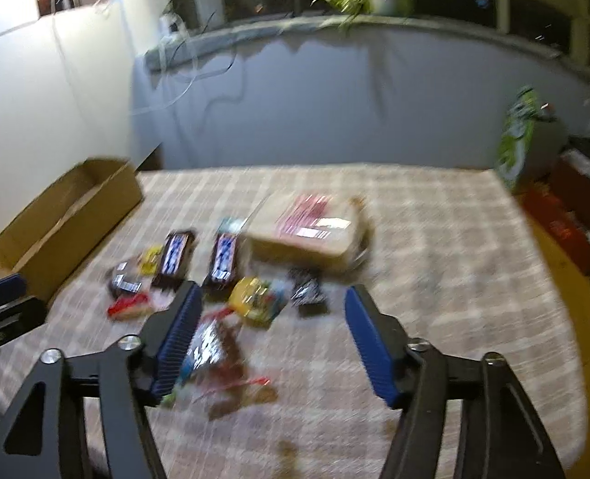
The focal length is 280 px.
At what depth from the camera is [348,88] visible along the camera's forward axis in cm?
66.6

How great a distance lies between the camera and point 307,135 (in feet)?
2.561

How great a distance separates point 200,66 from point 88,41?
33.6 centimetres

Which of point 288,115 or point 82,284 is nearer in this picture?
point 82,284

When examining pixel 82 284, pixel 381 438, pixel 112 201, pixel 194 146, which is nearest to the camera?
pixel 381 438

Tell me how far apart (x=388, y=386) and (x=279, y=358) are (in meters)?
0.152

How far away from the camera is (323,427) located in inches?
6.52

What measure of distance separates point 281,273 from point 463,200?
24.7cm

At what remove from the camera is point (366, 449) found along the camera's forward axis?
0.490 ft

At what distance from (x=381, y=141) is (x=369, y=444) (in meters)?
0.767

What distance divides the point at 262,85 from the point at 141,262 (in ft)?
1.977

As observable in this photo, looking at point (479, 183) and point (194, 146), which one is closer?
point (479, 183)

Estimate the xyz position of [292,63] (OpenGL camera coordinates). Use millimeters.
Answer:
(0, 455, -634)

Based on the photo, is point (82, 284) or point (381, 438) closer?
point (381, 438)

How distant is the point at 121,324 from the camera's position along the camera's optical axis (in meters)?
0.233

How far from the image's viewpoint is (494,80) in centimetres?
55.8

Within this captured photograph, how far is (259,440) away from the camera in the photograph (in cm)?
16.1

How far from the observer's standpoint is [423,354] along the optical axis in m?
0.074

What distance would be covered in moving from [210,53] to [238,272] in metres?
0.667

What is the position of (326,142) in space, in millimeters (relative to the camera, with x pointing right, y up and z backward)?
(96, 279, -787)

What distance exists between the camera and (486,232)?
0.274 meters

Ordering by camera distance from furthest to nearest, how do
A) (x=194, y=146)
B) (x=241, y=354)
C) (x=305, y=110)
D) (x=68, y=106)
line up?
1. (x=194, y=146)
2. (x=305, y=110)
3. (x=68, y=106)
4. (x=241, y=354)

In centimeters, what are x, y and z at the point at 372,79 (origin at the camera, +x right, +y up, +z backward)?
(21.2, 41.3, -63.8)
